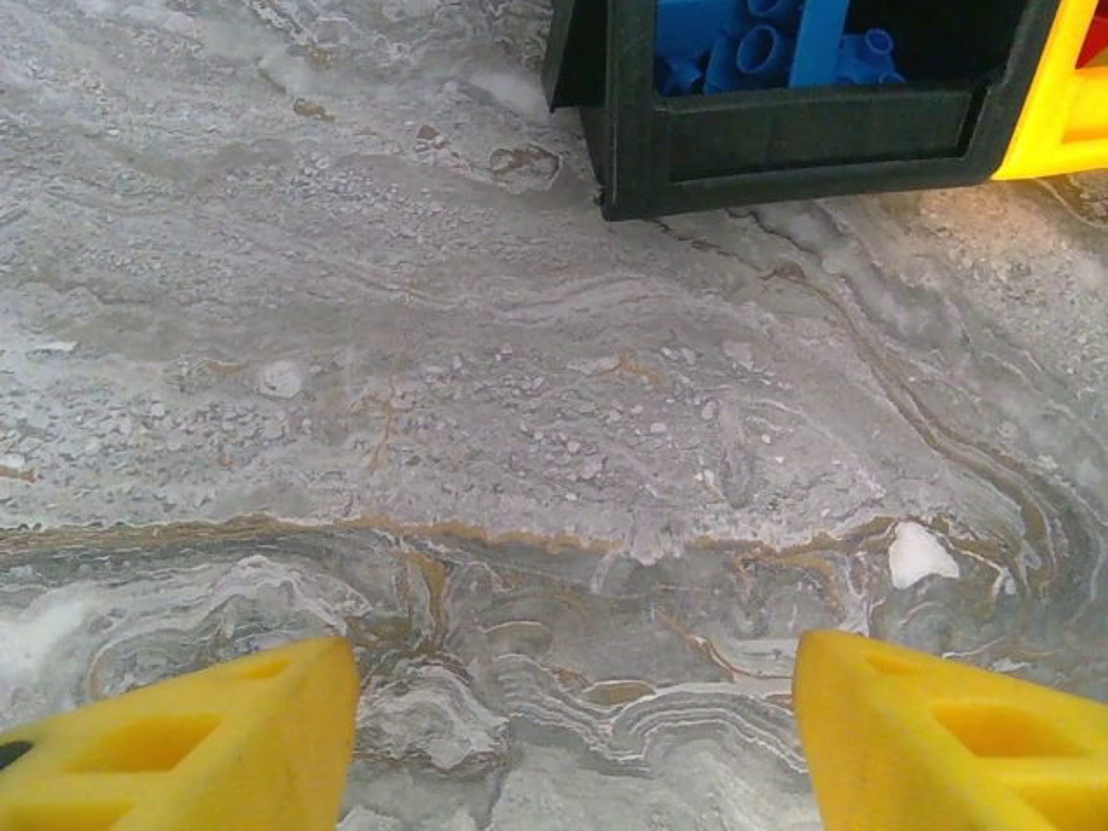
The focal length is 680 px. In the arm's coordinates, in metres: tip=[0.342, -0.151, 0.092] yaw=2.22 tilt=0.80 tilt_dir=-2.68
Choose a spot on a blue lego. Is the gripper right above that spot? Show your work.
Blue lego: pixel (868, 61)
Going straight down, the gripper lands at: (510, 663)
Gap right in the picture ~ 0.092 m
Gap up in the picture ~ 0.160 m
Picture right, in the arm's axes = (cos(yaw), sin(yaw)) = (cos(2.22), sin(2.22)) = (-0.605, 0.797)
Picture up, in the arm's axes = (-sin(yaw), cos(yaw)) = (-0.797, -0.605)
Move = gap right * picture right + gap up * picture up = 0.092 * (-0.605, 0.797) + 0.160 * (-0.797, -0.605) = (-0.183, -0.023) m
Goal = tip + move = (0.342, -0.151) + (-0.183, -0.023) = (0.159, -0.174) m
Length of the move = sqrt((-0.183)**2 + (-0.023)**2) = 0.184 m
Lined up (within 0.02 m)? 0.184 >= 0.02, so no
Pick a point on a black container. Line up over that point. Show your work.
Black container: pixel (932, 130)
Going straight down, the gripper lands at: (510, 663)
Gap right in the picture ~ 0.108 m
Gap up in the picture ~ 0.139 m
Picture right, in the arm's axes = (cos(yaw), sin(yaw)) = (cos(2.22), sin(2.22)) = (-0.605, 0.797)
Picture up, in the arm's axes = (-sin(yaw), cos(yaw)) = (-0.797, -0.605)
Move = gap right * picture right + gap up * picture up = 0.108 * (-0.605, 0.797) + 0.139 * (-0.797, -0.605) = (-0.176, 0.002) m
Goal = tip + move = (0.342, -0.151) + (-0.176, 0.002) = (0.166, -0.149) m
Length of the move = sqrt((-0.176)**2 + 0.002**2) = 0.176 m
Lined up before the move (within 0.02 m)? 0.176 >= 0.02, so no
